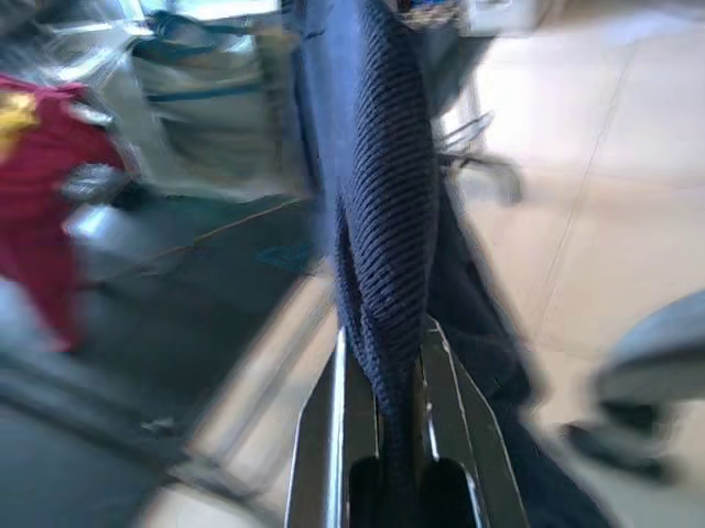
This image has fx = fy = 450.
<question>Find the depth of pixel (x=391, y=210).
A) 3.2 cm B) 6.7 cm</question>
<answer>B)</answer>
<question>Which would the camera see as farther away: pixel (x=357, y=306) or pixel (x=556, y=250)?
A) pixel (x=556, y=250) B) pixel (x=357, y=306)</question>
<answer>A)</answer>
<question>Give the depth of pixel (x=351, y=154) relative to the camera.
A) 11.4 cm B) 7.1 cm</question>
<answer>B)</answer>
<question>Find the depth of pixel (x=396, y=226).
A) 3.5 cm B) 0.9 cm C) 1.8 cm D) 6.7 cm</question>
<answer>D)</answer>
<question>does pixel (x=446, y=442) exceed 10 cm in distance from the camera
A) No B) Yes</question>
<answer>A)</answer>
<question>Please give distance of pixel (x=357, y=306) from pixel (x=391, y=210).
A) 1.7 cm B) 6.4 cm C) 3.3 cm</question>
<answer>A)</answer>
